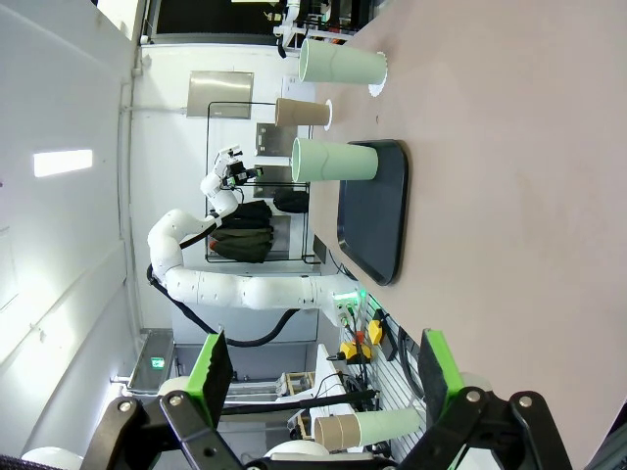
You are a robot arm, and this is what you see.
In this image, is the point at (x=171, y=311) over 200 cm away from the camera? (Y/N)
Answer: Y
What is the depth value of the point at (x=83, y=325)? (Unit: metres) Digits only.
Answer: 2.653
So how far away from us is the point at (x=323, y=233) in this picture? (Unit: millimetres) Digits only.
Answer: 1091
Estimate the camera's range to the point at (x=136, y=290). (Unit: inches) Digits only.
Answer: 173.3
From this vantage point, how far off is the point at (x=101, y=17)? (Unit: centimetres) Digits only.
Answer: 235.2
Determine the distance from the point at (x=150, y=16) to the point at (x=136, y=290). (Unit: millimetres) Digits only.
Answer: 3682
